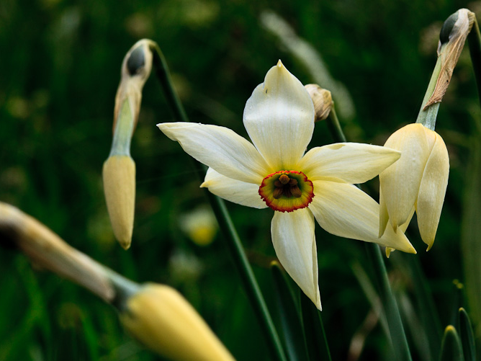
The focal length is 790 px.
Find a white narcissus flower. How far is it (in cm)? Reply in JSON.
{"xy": [292, 174], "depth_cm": 18.6}
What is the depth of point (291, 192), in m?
0.189
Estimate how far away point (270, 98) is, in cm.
17.5
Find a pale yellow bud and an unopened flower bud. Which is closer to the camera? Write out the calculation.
Pale yellow bud: pixel (414, 182), depth ~ 16.5 cm
Unopened flower bud: pixel (178, 332), depth ~ 13.9 cm
Compare the depths: 13.9 < 16.5
Answer: unopened flower bud
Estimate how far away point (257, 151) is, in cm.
17.8
